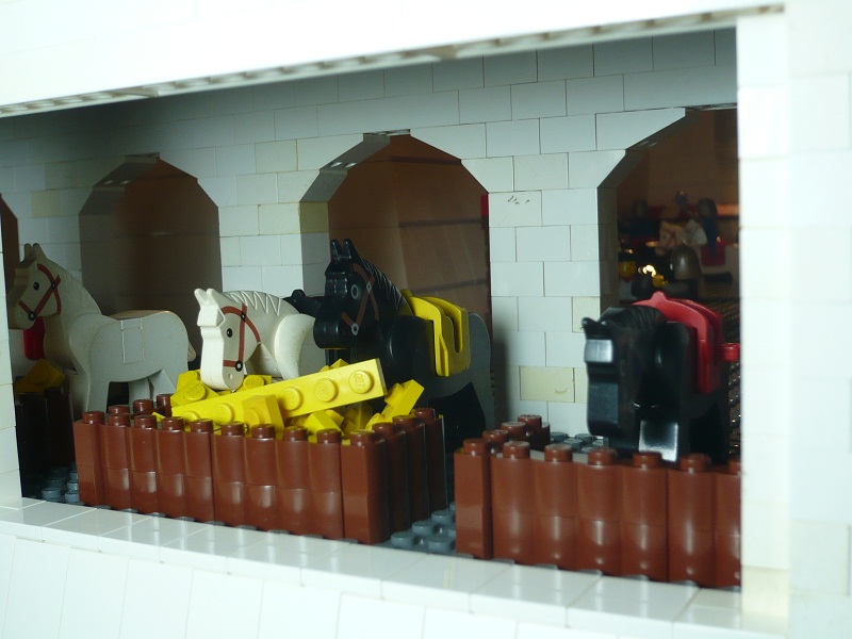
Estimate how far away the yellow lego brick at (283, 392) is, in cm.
23.0
